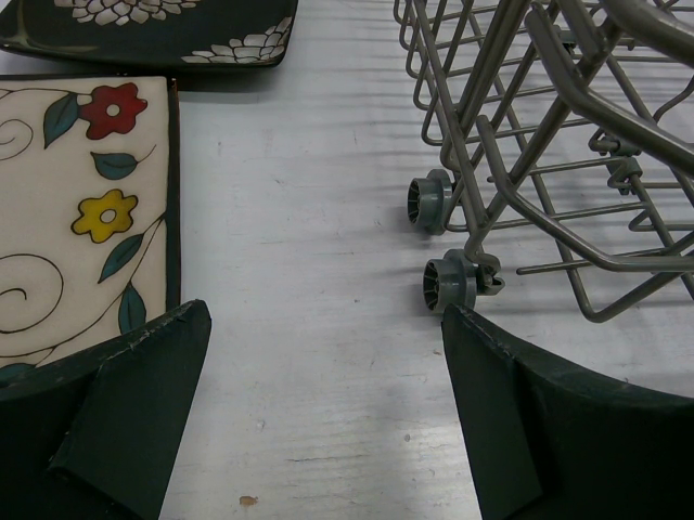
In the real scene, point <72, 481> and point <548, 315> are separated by 21.7 cm, point to point.
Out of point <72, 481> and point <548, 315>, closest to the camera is point <72, 481>.
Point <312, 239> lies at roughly 23.6 cm from the camera.
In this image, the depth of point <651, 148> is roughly 9.7 cm.
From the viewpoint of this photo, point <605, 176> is 28.1 cm away.
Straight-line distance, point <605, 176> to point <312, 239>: 20.2 cm.
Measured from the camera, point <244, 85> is 30.0 cm away.
